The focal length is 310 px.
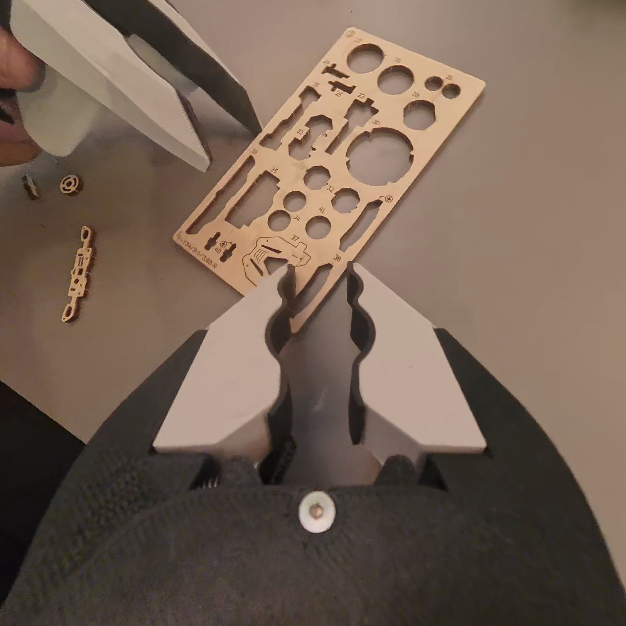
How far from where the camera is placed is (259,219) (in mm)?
168

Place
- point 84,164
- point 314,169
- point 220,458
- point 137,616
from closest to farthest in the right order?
1. point 137,616
2. point 220,458
3. point 314,169
4. point 84,164

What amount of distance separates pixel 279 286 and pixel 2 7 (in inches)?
4.54

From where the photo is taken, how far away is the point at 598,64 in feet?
0.490

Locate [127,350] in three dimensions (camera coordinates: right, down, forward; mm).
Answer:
(-98, 19, 168)

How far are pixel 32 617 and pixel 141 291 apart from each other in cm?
15.0

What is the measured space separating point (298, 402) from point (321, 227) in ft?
0.290

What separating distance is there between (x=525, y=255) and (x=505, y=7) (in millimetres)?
150

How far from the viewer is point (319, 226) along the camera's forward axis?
0.533 ft

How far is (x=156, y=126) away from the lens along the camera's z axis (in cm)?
10.9

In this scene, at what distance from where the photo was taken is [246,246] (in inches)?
6.54

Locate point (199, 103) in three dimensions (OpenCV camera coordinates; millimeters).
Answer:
(-72, -133, 192)

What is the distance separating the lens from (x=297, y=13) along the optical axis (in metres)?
0.191

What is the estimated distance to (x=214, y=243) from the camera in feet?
0.566

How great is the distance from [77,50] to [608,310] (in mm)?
218

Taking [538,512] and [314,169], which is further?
[314,169]

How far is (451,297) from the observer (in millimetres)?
142

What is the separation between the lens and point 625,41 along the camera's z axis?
0.149 m

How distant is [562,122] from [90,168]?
0.271m

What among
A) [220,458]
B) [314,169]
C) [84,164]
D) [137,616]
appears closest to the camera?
[137,616]

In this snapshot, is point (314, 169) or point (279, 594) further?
point (314, 169)

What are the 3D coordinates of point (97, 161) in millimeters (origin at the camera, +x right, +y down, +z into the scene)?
(-137, -97, 197)
